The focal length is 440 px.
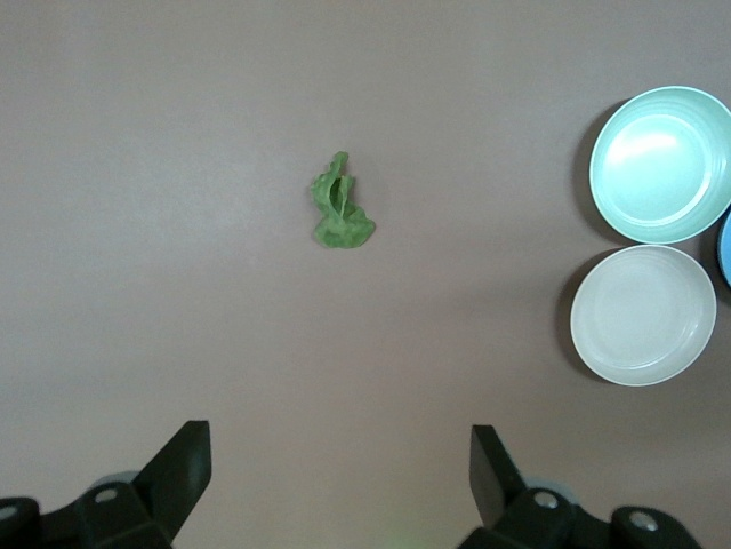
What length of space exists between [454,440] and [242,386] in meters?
0.319

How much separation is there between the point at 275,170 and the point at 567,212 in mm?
396

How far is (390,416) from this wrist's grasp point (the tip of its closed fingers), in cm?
50.2

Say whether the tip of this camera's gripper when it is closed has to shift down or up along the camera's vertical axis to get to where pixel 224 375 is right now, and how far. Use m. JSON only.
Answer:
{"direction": "down", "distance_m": 0.076}

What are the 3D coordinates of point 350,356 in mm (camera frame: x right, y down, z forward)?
(-27, 109, 631)

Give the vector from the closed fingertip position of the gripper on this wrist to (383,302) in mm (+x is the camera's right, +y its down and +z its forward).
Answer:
(30, -30, 454)

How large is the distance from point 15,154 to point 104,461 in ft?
1.479

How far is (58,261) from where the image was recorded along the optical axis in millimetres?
609

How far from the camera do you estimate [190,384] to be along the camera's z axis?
63.8 cm

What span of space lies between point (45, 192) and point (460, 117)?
56.7 centimetres

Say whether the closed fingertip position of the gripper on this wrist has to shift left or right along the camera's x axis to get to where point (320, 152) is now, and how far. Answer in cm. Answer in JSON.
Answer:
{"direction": "left", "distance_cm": 5.4}

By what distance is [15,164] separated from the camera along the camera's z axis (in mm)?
588

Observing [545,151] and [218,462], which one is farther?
[218,462]

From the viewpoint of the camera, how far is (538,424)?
25.44 inches

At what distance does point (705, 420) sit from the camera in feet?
2.114

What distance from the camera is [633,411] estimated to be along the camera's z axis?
2.106ft

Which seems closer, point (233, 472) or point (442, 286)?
point (442, 286)

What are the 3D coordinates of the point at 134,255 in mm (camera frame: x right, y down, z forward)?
(-324, -33, 608)

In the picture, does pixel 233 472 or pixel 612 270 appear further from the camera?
pixel 233 472

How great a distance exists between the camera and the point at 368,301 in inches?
24.32

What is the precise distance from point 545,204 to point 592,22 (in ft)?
0.768

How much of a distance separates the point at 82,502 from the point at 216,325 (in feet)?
1.773

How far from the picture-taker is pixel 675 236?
583 millimetres

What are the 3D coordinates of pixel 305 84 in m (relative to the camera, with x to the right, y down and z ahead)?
(-0.082, -0.253, 0.572)

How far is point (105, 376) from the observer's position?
0.636m
